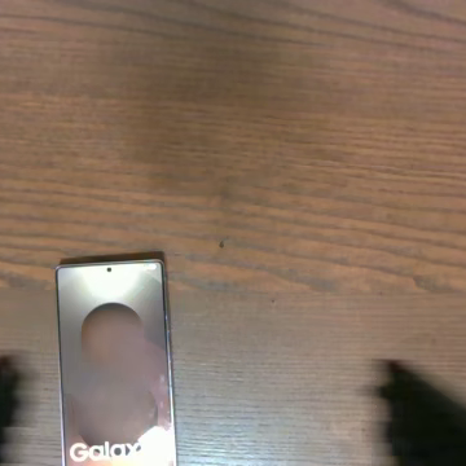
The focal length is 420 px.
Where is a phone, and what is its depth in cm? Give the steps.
Location: (115, 342)
Endpoints: (60, 364), (170, 360)
Apparent size = √((170 − 60)² + (364 − 360)²) = 110 px
True size ≈ 7.7 cm
Depth = focal length × true size / apparent size = 420 × 7.7 / 110 = 29.4 cm
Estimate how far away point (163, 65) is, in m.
0.32
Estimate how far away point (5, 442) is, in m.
0.09
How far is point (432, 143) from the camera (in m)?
0.32
